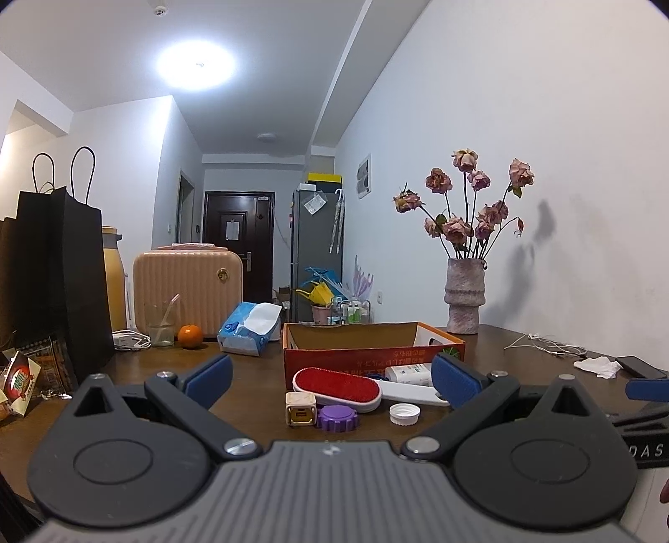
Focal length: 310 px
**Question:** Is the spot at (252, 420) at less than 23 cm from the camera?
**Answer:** nope

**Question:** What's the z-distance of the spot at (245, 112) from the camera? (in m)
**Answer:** approx. 3.212 m

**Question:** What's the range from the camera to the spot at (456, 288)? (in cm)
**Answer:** approx. 91.1 cm

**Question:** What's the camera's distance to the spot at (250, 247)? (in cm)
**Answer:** approx. 496.0 cm

